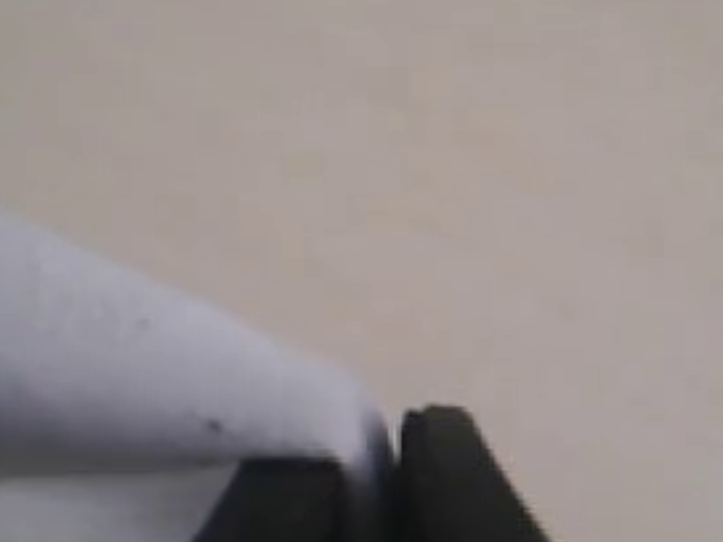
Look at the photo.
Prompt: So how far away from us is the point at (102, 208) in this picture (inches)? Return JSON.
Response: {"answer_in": 17.0}

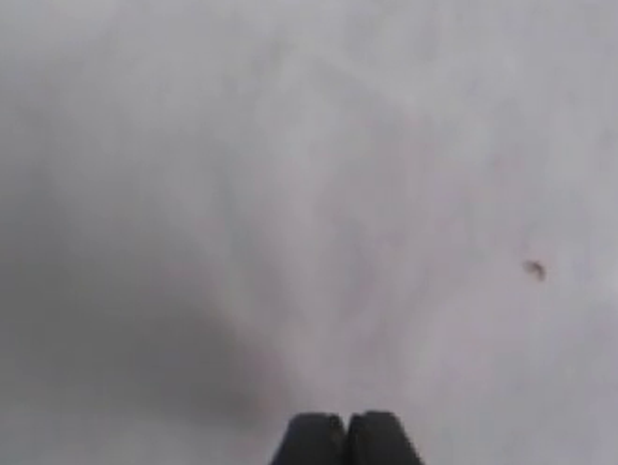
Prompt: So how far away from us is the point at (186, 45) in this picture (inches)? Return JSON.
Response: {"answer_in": 6.3}

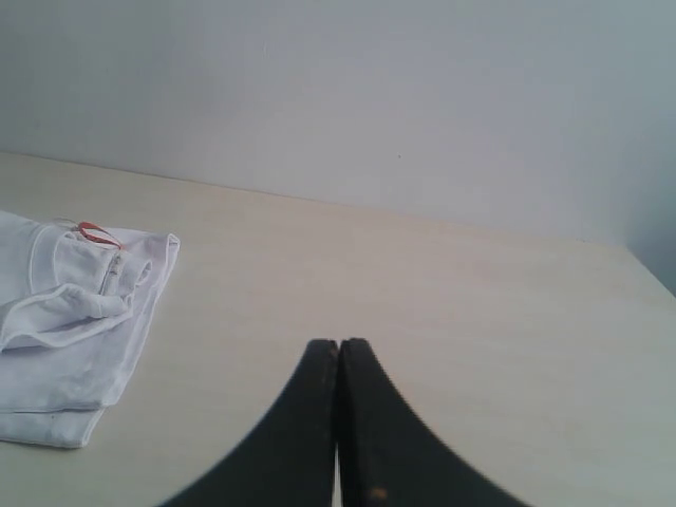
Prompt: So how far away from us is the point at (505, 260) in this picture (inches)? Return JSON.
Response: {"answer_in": 24.8}

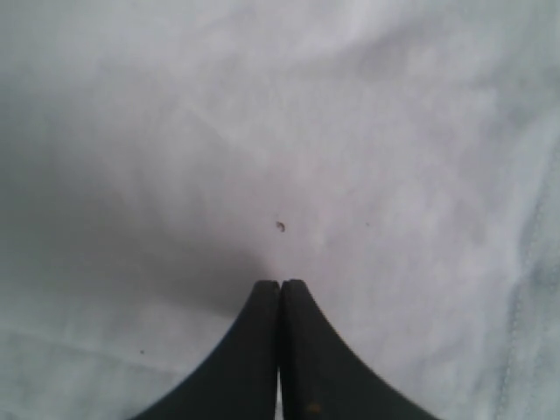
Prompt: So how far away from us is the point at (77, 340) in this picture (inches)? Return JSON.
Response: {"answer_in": 6.1}

